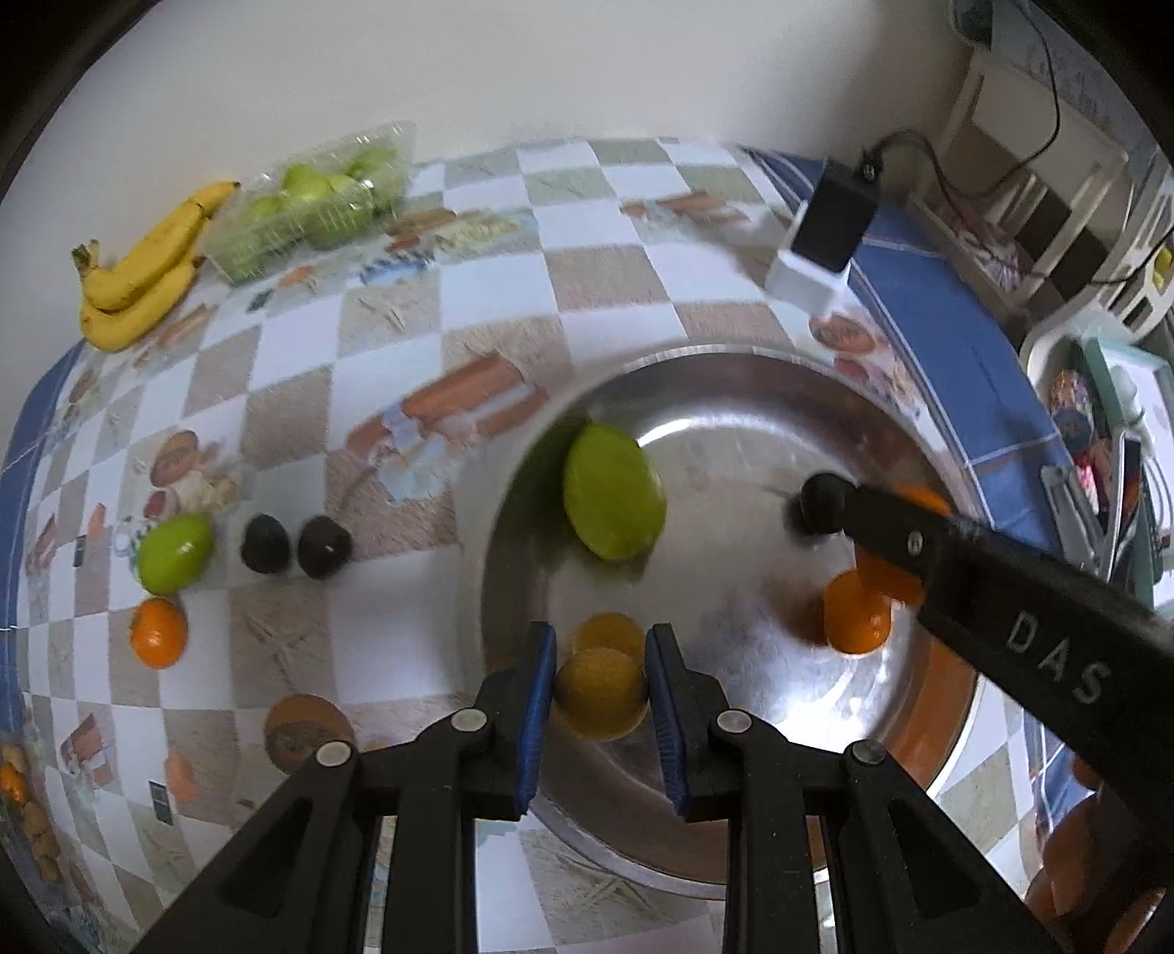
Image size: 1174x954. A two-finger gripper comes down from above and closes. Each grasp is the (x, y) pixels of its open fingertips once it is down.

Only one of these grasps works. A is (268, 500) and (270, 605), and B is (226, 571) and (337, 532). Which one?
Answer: A

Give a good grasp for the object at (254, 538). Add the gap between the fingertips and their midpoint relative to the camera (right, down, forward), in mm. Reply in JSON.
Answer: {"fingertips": [[257, 598], [294, 505]], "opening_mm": 48, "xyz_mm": [-150, 17, 173]}

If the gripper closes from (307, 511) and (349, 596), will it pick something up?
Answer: Yes

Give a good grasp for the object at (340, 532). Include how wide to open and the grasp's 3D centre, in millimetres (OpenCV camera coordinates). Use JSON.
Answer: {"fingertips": [[306, 602], [354, 506]], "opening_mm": 49, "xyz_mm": [-118, 17, 175]}

